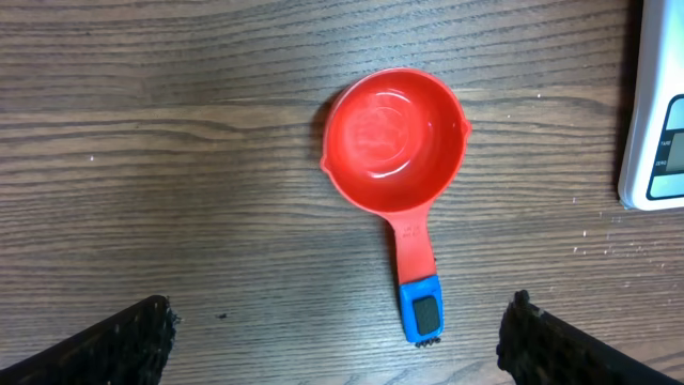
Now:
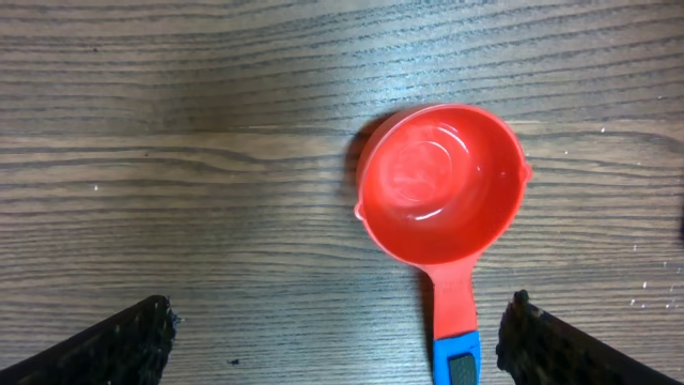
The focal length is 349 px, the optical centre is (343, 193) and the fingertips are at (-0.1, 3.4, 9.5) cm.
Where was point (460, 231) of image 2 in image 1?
[416, 183]
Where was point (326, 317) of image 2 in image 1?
[304, 271]
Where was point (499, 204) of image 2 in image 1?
[447, 156]
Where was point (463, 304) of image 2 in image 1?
[421, 248]
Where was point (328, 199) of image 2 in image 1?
[301, 163]
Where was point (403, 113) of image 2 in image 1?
[359, 80]
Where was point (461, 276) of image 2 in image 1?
[418, 222]
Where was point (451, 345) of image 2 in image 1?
[414, 289]
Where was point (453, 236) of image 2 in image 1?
[410, 188]
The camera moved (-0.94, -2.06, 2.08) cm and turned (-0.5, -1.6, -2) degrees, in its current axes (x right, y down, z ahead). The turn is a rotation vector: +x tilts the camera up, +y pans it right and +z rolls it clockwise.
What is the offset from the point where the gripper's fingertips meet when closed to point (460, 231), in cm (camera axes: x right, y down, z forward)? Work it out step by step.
Match in image 1: (416, 183)
Lens distortion: small
With the camera's turn undone = (416, 183) rotated by (0.5, 1.6, 2) degrees = (427, 183)
Shift in y = 183 - 231 = -48 px
Pixels from centre = 183 - 193 = -10 px
Depth = (focal length * move down - pixels from centre * move ahead) / shift = (349 * (-2.06) - (-10) * 2.08) / (-48) = (-718.94 - (-20.8)) / (-48) = -698.14 / (-48) = 14.5 cm
Right of the camera = (x - centre x) * depth / focal length = (460 - 343) * 14.5 / 349 = 4.9 cm
Down from the camera = (y - centre y) * depth / focal length = (231 - 193) * 14.5 / 349 = 1.6 cm
Offset = (right, down, depth) - fingertips = (4.9, 1.6, 14.5) - (-0.1, 3.4, 9.5) = (5.0, -1.8, 5.0) cm
If I closed now, would that point be between the fingertips? no
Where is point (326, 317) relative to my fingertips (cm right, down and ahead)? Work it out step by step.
Match in image 1: (304, 271)
Lens distortion: small
With the camera's turn undone = (304, 271) rotated by (0.5, 1.6, 2) degrees = (311, 266)
Shift in y = 266 - 317 = -51 px
Pixels from centre = 266 - 193 = 73 px
Depth = (focal length * move down - pixels from centre * move ahead) / shift = (349 * (-2.06) - 73 * 2.08) / (-51) = (-718.94 - 151.84) / (-51) = -870.78 / (-51) = 17.1 cm
Right of the camera = (x - centre x) * depth / focal length = (326 - 343) * 17.1 / 349 = -0.8 cm
Down from the camera = (y - centre y) * depth / focal length = (317 - 193) * 17.1 / 349 = 6.1 cm
Offset = (right, down, depth) - fingertips = (-0.8, 6.1, 17.1) - (-0.1, 3.4, 9.5) = (-0.7, 2.7, 7.6) cm
If I closed now, would that point be between the fingertips? no
